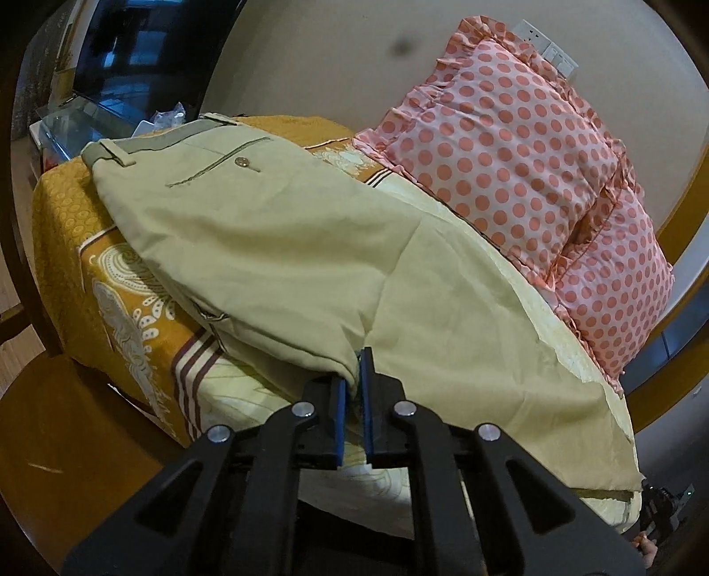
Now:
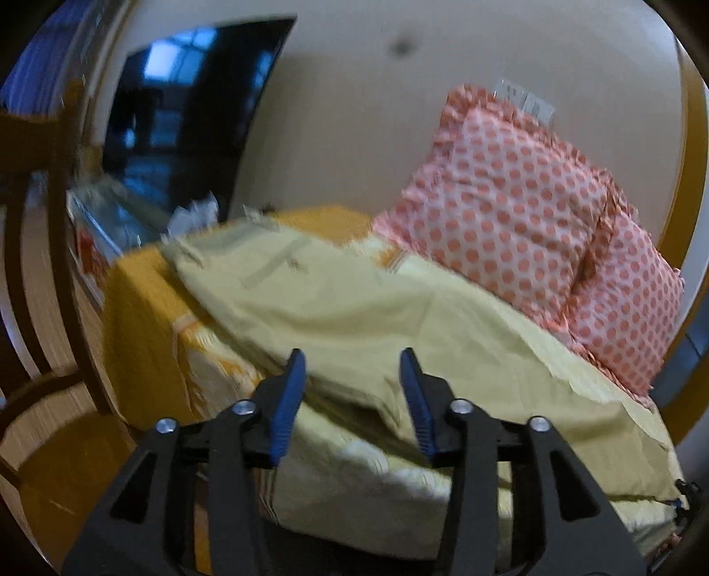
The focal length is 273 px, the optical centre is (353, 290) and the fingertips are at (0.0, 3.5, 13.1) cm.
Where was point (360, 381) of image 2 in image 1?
[307, 330]
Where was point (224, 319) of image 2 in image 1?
[131, 234]
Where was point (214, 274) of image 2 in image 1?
[135, 176]
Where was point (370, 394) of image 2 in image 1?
[319, 349]
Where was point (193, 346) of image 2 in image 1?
[94, 273]
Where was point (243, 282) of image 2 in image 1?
[169, 184]
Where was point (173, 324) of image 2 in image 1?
[79, 247]
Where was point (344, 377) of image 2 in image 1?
[284, 323]
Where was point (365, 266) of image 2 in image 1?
[338, 173]
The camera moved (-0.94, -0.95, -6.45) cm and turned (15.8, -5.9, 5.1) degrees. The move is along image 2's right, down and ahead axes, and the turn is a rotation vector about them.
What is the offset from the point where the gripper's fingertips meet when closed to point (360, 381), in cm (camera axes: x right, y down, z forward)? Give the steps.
Match in image 1: (307, 330)
Lens distortion: small
Corrected for the turn = (307, 330) rotated by (-15.8, 5.9, -5.1) degrees = (341, 414)
Disparity in y = 414 − 381 = 33 px
Pixels from centre = 414 − 290 = 124 px
Depth = (focal length × move down − pixels from centre × move ahead) ÷ disparity = (273 × (-0.95) − 124 × (-6.45)) ÷ 33 = (-259.35 − (-799.8)) ÷ 33 = 540.45 ÷ 33 = 16.4 cm
Right of the camera ≈ 0.4 cm
Down from the camera ≈ 5.7 cm
Offset = (right, down, depth) − fingertips = (0.4, 5.7, 16.4) − (0.0, 3.5, 13.1) = (0.4, 2.2, 3.3) cm
Between the fingers? no
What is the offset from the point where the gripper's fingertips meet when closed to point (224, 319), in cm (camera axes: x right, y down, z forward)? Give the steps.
Match in image 1: (131, 234)
Lens distortion: too large to triangulate
Depth by eye ≈ 18.0 cm
Right of the camera ≈ -9.3 cm
Down from the camera ≈ 2.0 cm
Offset = (right, down, depth) − fingertips = (-9.3, 2.0, 18.0) − (0.0, 3.5, 13.1) = (-9.3, -1.5, 4.9) cm
Between the fingers? no
